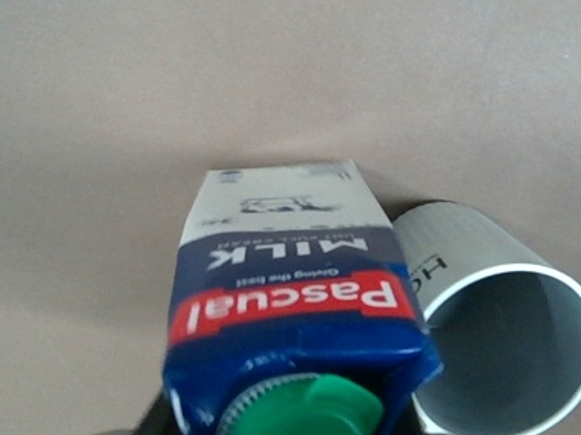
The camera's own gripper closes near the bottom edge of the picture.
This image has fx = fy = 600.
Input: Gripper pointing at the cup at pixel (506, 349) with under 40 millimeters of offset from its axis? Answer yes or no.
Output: no
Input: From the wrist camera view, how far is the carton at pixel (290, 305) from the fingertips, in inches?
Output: 1.8
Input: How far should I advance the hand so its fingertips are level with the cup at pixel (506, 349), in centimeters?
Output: 11.1
